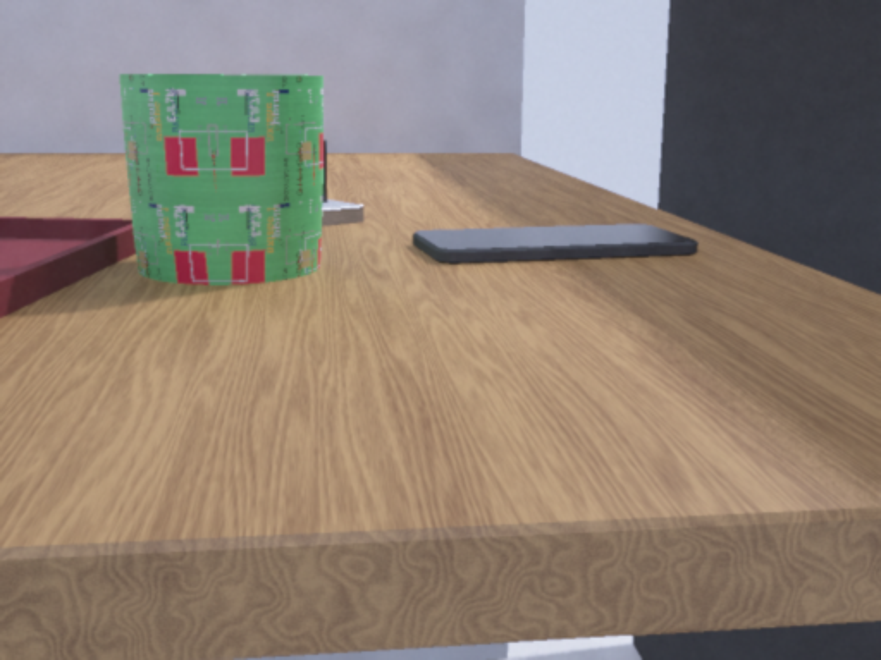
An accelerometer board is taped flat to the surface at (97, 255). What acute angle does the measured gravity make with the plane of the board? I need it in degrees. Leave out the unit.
1

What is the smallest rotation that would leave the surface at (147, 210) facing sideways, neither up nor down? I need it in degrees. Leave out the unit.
3

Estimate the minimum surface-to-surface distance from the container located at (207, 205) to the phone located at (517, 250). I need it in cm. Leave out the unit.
6

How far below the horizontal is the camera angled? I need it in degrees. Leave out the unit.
14

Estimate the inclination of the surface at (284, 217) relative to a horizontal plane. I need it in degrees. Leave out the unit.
87

